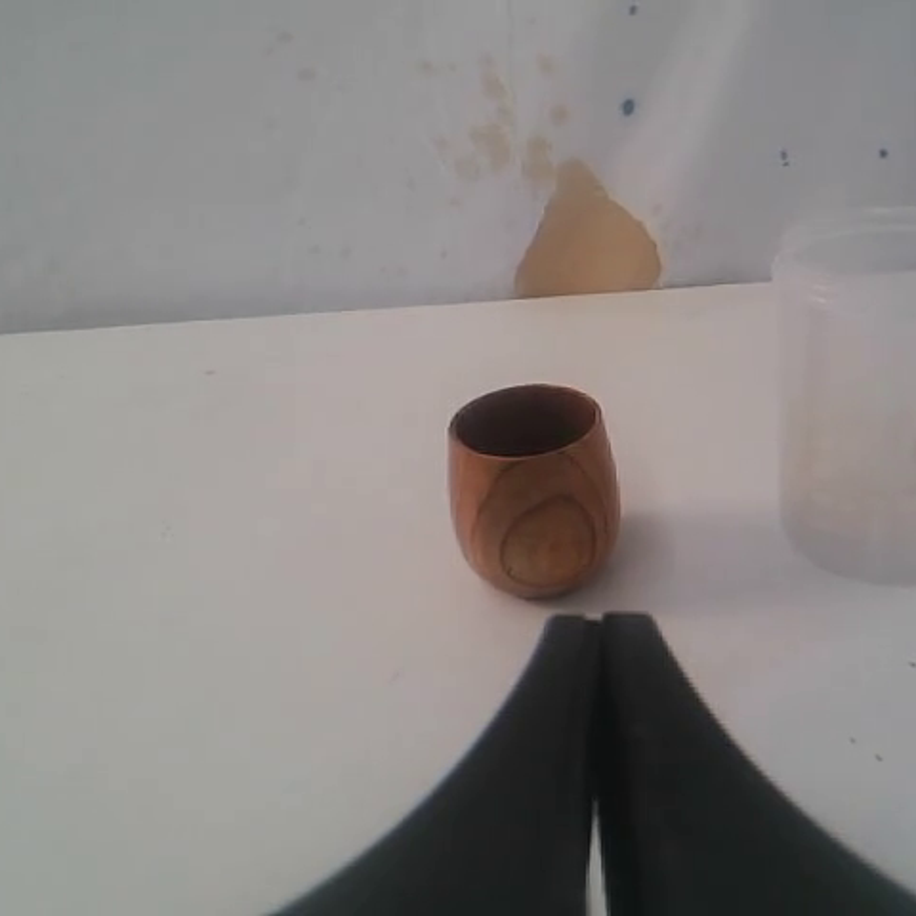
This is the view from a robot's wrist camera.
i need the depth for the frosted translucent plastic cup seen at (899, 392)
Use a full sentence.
The frosted translucent plastic cup seen at (899, 392) appears at a camera distance of 36.0cm.
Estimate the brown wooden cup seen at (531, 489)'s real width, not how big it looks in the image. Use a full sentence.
To fit around the brown wooden cup seen at (531, 489), the fingers should spread 6.9cm.
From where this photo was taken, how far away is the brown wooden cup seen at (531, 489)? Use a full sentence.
Seen from the camera, the brown wooden cup seen at (531, 489) lies at a depth of 37.3cm.
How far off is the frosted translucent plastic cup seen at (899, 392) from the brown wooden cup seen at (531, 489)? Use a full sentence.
Going straight from the brown wooden cup seen at (531, 489) to the frosted translucent plastic cup seen at (899, 392) covers 14.7cm.
